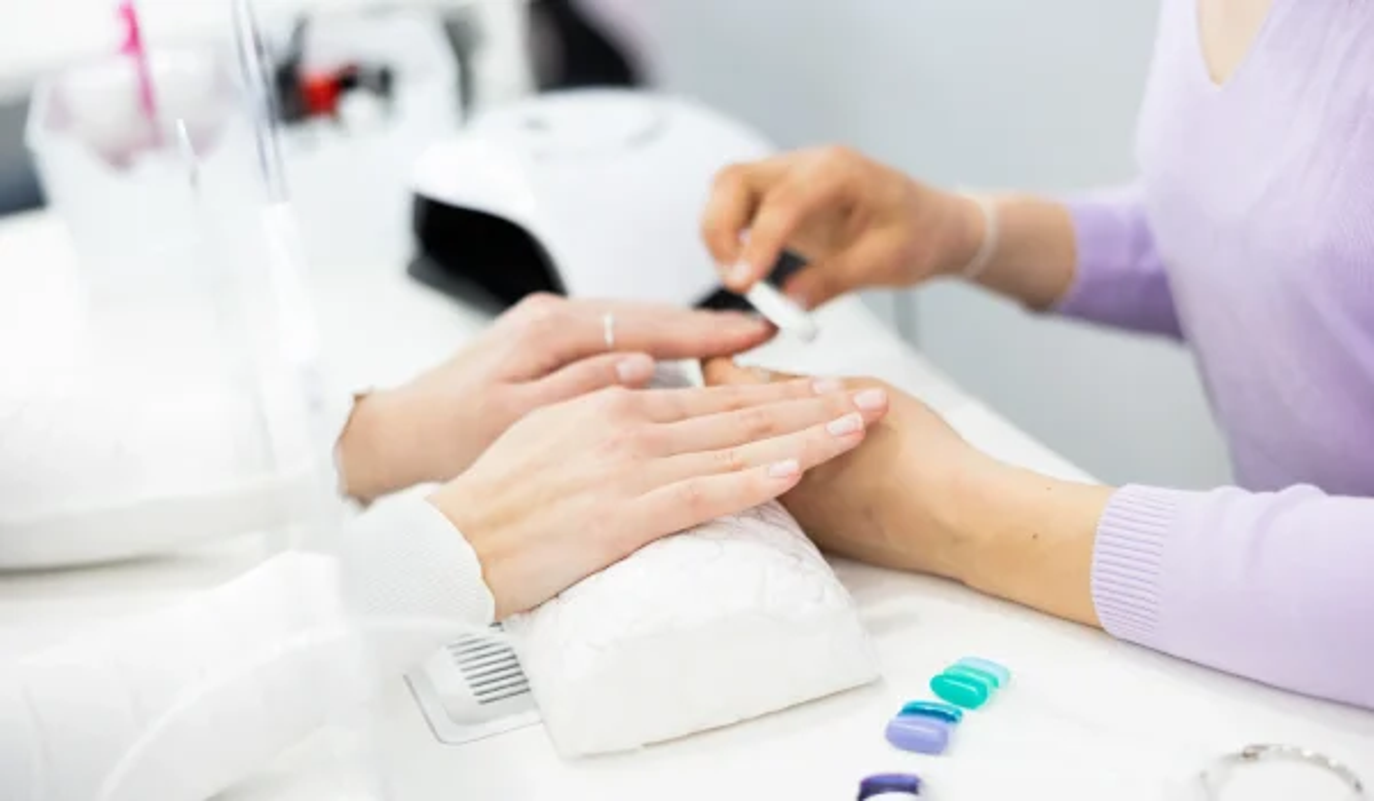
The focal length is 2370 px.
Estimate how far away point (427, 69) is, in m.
1.722
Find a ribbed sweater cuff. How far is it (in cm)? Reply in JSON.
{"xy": [1132, 561], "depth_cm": 108.8}
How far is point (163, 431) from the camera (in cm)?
124.7
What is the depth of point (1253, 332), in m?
1.213
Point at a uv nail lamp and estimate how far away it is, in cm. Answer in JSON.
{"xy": [580, 200], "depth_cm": 145.1}
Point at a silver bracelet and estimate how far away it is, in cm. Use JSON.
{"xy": [985, 243], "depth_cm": 139.0}
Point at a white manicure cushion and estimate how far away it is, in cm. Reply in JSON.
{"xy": [695, 637], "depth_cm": 105.6}
